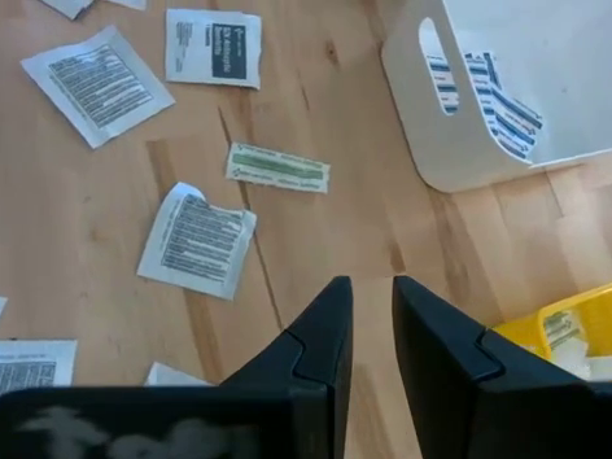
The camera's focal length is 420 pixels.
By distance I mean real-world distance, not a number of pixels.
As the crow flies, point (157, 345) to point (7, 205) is 0.10 m.
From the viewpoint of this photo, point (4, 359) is 0.20 m away.
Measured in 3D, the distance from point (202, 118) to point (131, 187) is 0.06 m.
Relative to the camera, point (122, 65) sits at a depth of 0.24 m.
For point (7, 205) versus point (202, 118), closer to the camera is point (7, 205).
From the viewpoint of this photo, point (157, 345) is 0.22 m away.
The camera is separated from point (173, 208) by 0.23 m.
